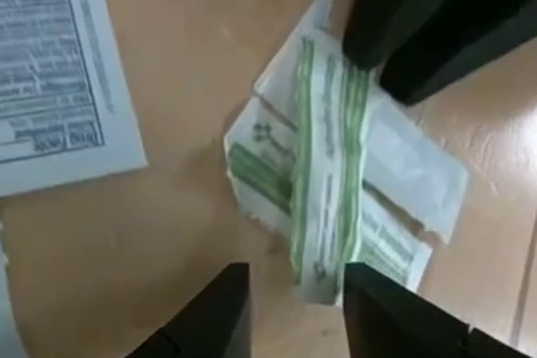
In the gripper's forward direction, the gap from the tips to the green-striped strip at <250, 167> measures 1 cm.
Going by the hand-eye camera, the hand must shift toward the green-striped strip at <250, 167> up.
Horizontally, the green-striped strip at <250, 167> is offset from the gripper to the left.
